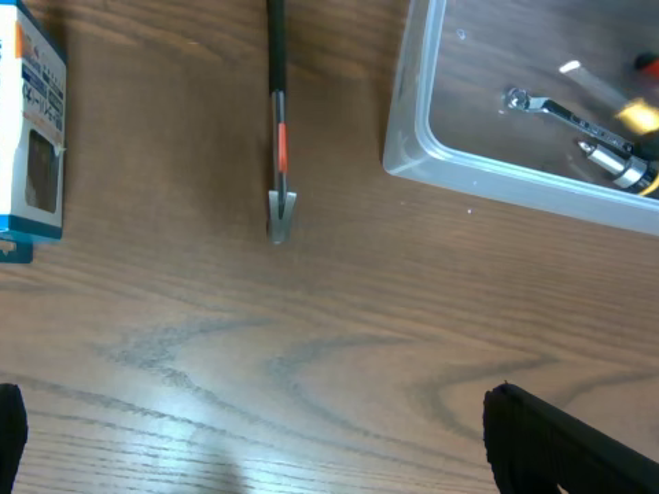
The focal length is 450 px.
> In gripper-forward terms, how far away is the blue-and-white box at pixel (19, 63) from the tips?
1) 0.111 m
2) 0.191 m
2) 0.191 m
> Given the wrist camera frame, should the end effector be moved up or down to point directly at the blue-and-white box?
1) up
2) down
1) up
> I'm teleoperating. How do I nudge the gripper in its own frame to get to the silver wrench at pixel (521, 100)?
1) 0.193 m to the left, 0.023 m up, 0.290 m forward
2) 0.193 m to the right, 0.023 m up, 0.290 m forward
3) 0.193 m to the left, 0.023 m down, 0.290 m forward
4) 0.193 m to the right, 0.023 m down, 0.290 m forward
2) 0.193 m to the right, 0.023 m up, 0.290 m forward
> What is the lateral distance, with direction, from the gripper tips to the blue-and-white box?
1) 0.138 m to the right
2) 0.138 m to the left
2) 0.138 m to the left
